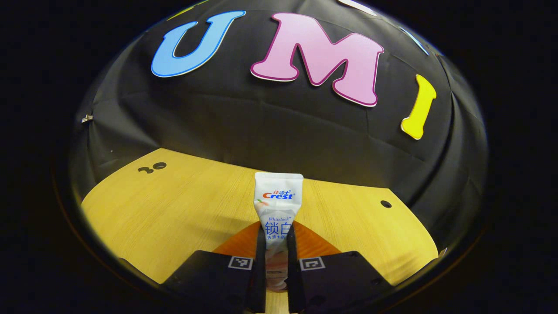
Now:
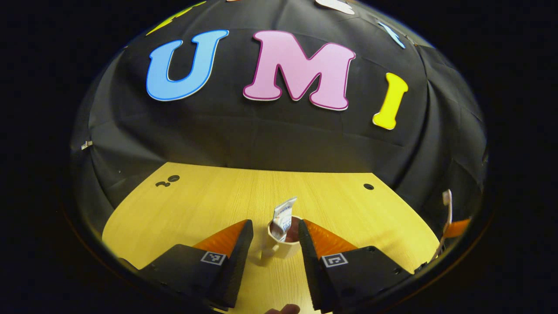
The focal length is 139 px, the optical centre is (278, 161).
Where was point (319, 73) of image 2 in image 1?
[345, 60]
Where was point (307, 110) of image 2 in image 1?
[329, 99]
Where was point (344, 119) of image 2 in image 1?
[371, 118]
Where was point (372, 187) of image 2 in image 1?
[389, 205]
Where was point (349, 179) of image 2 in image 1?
[364, 192]
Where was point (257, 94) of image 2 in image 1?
[268, 73]
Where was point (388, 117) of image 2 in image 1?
[417, 124]
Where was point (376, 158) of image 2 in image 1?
[396, 172]
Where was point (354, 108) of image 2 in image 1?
[381, 107]
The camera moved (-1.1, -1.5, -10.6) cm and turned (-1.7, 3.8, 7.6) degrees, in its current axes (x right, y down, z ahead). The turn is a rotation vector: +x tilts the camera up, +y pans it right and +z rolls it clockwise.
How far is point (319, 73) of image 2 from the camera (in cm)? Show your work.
In image 1: (345, 60)
Lens distortion: too large to triangulate
Depth ≈ 35.2 cm
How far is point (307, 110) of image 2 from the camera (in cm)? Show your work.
In image 1: (329, 99)
Lens distortion: too large to triangulate
Depth ≈ 43.0 cm
